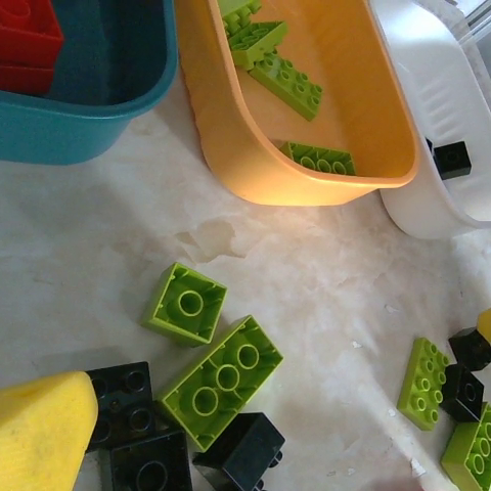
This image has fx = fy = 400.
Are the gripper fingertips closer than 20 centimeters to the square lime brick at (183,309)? Yes
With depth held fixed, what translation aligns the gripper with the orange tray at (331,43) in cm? 3.2 right, 8.0 up
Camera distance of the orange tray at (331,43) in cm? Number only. 35.6
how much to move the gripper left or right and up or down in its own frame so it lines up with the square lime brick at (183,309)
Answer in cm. 5.6 left, 4.5 down
